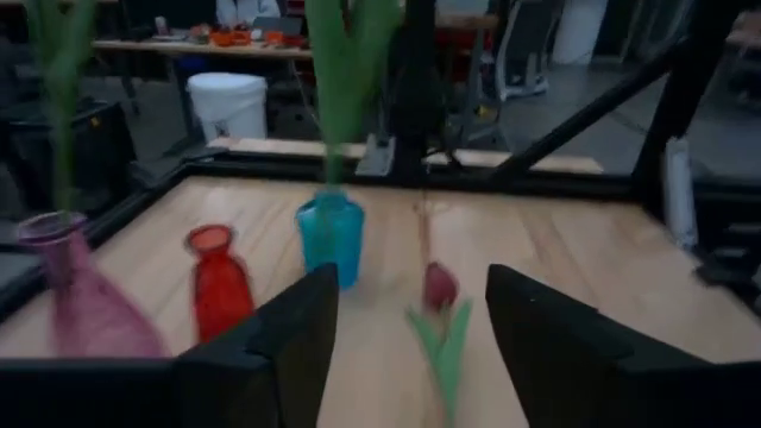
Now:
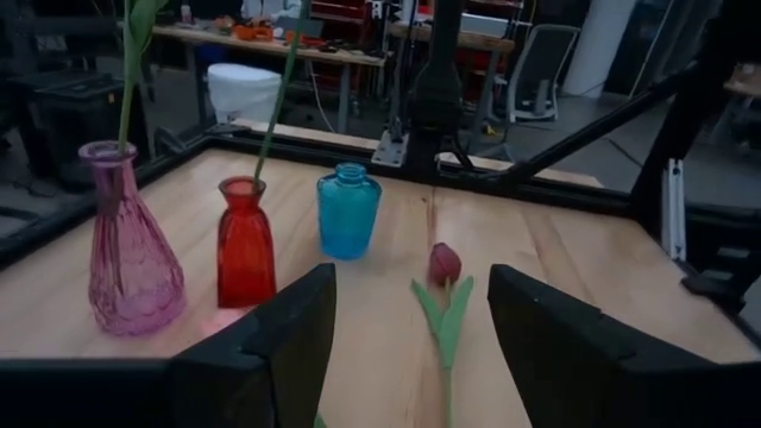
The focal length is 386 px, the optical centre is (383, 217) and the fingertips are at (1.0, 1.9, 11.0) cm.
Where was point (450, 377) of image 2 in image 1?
[453, 418]
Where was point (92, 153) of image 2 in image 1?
[30, 232]
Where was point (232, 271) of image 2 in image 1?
[209, 323]
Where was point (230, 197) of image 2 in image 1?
[198, 251]
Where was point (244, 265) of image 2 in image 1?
[221, 315]
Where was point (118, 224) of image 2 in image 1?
[73, 297]
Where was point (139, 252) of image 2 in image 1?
[103, 322]
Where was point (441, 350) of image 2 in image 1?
[442, 386]
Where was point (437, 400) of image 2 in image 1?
out of view
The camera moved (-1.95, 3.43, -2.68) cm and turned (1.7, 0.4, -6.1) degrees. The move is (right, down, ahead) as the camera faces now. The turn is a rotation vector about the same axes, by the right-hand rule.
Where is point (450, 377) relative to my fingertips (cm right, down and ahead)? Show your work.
Same point in image 1: (453, 418)
Lens distortion: small
With the camera's turn undone = (453, 418) rotated by (-1.7, -0.4, 6.1) degrees = (429, 439)
Shift in y = 439 − 377 = 62 px
Pixels from centre = 439 − 217 = 222 px
Depth = (focal length × move down − pixels from centre × move ahead) ÷ shift = (386 × 3.43 − 222 × (-2.68)) ÷ 62 = (1323.98 − (-594.96)) ÷ 62 = 1918.94 ÷ 62 = 31.0 cm
Right of the camera = (x − centre x) × depth ÷ focal length = (450 − 383) × 31.0 ÷ 386 = 5.4 cm
Down from the camera = (y − centre y) × depth ÷ focal length = (377 − 217) × 31.0 ÷ 386 = 12.8 cm
From the fingertips = (right, down, depth) − fingertips = (5.4, 12.8, 31.0) − (1.0, 1.9, 11.0) = (4.4, 10.9, 20.0) cm
Would the fingertips close on that exact spot? no
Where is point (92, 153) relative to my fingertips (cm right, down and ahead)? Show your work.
Same point in image 1: (30, 232)
Lens distortion: small
With the camera's turn undone = (30, 232) rotated by (-1.7, -0.4, 6.1) degrees = (25, 206)
Shift in x = 25 − 92 = -67 px
Pixels from centre = 25 − 383 = -358 px
Depth = (focal length × move right − pixels from centre × move ahead) ÷ shift = (386 × (-1.95) − (-358) × (-2.68)) ÷ (-67) = (-752.7 − 959.44) ÷ (-67) = -1712.14 ÷ (-67) = 25.6 cm
Right of the camera ≈ -19.6 cm
Down from the camera ≈ -4.3 cm
From the fingertips = (right, down, depth) − fingertips = (-19.6, -4.3, 25.6) − (1.0, 1.9, 11.0) = (-20.6, -6.2, 14.6) cm
Would the fingertips close on that exact spot? no
